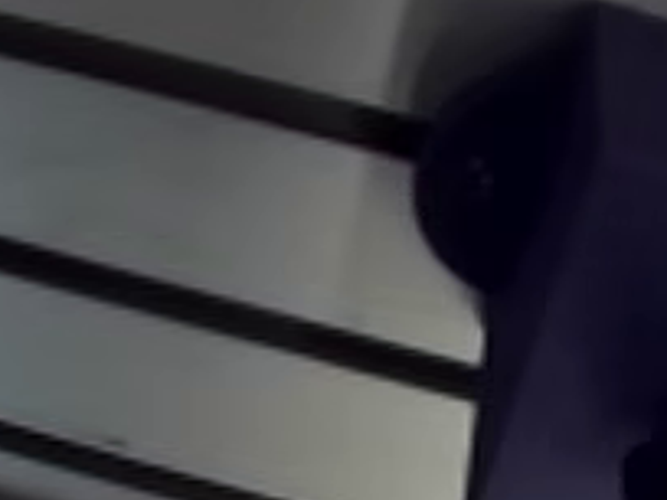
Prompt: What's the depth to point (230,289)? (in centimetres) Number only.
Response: 26.0

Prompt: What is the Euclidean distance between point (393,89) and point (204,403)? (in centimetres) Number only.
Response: 8.6

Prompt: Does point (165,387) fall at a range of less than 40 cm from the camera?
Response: yes

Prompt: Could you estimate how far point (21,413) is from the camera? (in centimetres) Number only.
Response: 28.5

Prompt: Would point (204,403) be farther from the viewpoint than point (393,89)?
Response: yes

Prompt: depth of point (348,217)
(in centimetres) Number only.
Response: 24.8

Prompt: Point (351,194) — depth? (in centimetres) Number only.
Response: 24.5

